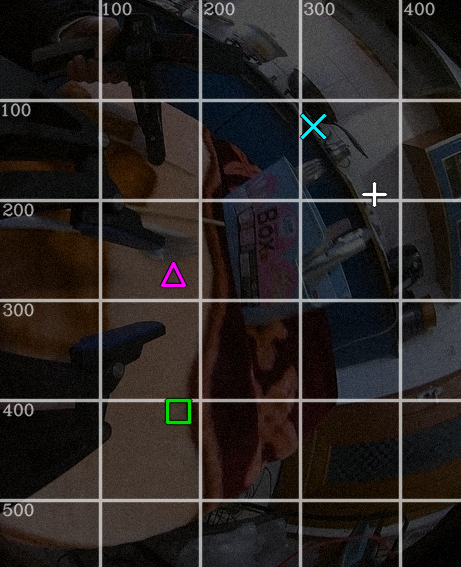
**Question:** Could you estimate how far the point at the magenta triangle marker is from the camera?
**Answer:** 18.3 cm

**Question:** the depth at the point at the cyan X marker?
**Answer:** 72.3 cm

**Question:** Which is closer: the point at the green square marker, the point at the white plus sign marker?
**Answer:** The point at the green square marker

